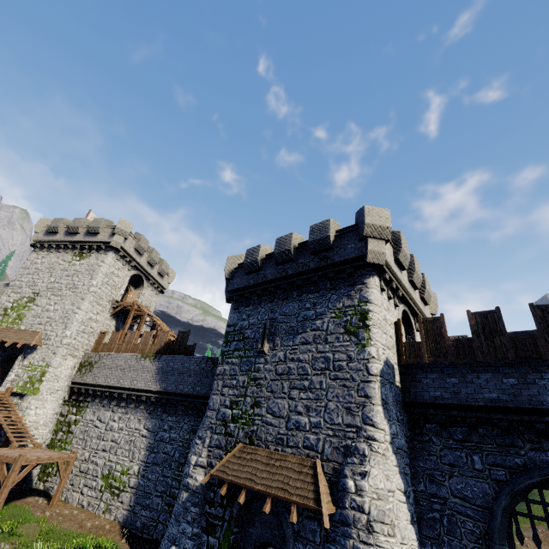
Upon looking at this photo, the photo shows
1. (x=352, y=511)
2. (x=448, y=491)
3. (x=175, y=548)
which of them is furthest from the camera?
(x=175, y=548)

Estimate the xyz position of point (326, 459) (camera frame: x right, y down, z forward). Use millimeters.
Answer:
(1973, 7029, 10438)

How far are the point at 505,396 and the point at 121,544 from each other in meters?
20.1

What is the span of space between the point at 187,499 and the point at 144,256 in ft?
82.6

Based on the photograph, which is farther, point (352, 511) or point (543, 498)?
point (543, 498)

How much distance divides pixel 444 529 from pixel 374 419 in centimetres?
464

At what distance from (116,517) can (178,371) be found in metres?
8.86

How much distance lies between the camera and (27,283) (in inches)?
1066

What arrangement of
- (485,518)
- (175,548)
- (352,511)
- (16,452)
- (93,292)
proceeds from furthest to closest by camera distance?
(93,292)
(16,452)
(175,548)
(485,518)
(352,511)

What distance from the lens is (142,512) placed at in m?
16.3

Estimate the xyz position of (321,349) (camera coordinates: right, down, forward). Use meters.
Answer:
(2.17, 3.49, 12.77)

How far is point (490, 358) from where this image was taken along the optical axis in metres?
10.8

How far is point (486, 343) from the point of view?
11.1m

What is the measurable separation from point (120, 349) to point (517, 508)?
43149mm

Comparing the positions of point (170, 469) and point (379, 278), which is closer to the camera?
point (379, 278)

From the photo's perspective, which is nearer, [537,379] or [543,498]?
[537,379]

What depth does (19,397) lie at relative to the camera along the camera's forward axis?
848 inches

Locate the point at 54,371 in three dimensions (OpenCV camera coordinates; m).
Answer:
(-17.86, 7.90, 22.28)

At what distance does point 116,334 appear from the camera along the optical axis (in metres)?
25.5

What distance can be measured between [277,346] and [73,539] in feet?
49.4

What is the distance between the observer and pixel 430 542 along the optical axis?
10023 millimetres

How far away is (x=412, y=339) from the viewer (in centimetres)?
1655

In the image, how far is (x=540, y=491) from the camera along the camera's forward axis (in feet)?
35.6
